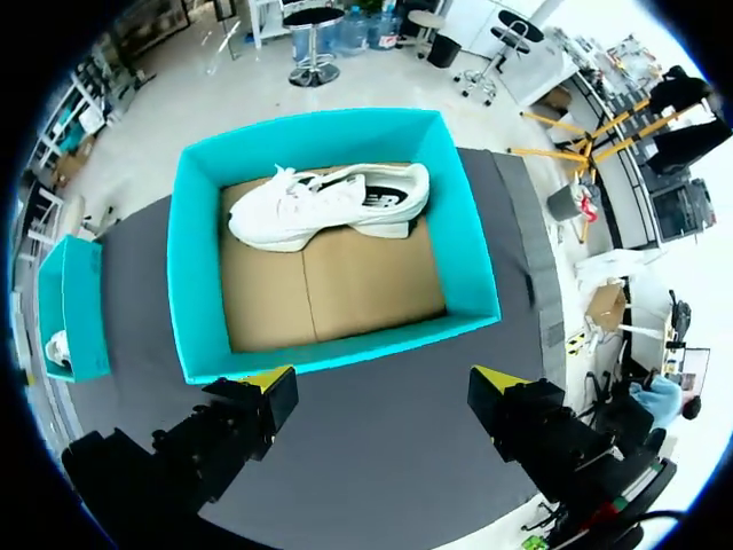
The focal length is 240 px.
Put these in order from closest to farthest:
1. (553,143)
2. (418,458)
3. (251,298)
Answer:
(251,298) → (418,458) → (553,143)

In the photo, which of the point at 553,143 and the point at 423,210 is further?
the point at 553,143

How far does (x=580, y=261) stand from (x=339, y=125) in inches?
76.57

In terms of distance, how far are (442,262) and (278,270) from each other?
0.837 ft

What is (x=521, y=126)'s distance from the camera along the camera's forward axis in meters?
1.507

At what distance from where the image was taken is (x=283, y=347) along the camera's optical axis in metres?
0.331

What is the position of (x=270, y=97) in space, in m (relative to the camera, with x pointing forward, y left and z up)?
(1.154, 0.780, 1.262)

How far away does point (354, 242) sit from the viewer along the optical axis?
1.213 feet

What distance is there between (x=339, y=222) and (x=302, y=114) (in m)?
0.157

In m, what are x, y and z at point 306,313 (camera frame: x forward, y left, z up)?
(0.344, 0.116, -0.047)

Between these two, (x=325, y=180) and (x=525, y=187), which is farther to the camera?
(x=525, y=187)

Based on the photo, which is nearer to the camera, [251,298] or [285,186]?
[285,186]

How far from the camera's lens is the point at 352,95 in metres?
1.255

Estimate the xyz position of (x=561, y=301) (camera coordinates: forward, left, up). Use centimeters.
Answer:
(45.5, -41.8, -4.7)

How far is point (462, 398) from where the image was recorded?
1.250 feet

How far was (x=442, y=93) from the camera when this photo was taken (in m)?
1.389

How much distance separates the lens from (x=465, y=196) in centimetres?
27.3

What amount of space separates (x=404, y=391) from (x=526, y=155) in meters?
1.931

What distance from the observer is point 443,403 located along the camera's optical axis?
0.374 meters

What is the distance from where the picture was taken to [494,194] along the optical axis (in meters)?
0.440

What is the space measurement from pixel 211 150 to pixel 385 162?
0.292 meters

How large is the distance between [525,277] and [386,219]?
317 mm

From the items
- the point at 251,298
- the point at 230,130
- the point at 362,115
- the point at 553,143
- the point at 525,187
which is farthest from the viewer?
the point at 553,143
